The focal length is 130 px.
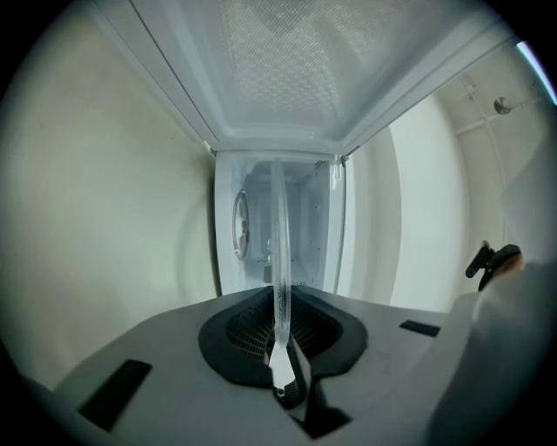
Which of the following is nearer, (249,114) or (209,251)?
(249,114)

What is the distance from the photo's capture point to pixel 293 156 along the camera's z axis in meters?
0.210

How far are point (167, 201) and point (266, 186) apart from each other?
378 millimetres

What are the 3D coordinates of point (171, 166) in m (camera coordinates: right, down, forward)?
(-0.125, -0.066, 0.120)

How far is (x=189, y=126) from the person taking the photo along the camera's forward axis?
124 mm

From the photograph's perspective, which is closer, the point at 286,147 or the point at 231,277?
the point at 286,147

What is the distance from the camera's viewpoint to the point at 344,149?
181 mm

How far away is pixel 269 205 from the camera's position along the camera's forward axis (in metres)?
0.485

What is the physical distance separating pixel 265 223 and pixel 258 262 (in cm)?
14.6

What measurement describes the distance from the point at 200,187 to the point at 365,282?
0.841 metres

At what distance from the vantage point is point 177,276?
0.136 meters

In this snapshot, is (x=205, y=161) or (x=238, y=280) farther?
(x=238, y=280)

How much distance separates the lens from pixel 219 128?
141mm

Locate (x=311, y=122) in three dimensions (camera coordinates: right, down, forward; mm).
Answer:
(39, -125, 137)

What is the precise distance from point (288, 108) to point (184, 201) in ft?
0.569

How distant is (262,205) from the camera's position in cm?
48.1

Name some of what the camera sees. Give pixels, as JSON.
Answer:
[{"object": "plate", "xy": [280, 253]}]

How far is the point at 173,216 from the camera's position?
0.439ft
